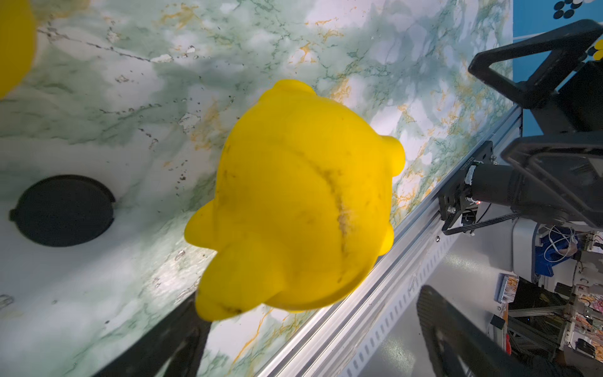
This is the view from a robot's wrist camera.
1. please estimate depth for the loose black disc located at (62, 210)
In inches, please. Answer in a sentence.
The scene depth at the loose black disc located at (62, 210) is 4.3 inches.
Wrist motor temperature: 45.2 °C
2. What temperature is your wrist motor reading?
My wrist motor is reading 45.2 °C.
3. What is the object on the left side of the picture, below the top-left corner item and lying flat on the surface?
It is a flat, round black disc, which looks like a plug or cap.
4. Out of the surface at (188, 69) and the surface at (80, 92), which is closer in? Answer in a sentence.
When the surface at (188, 69) and the surface at (80, 92) are compared by distance to the camera, the closer is the surface at (80, 92).
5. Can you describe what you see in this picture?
A rounded yellow object with small stubby bumps is near the edge of a green and white marble-patterned surface, with a black disc to its left, part of another yellow object in the top-left corner, and black gripper-like parts and a cluttered area on the right.
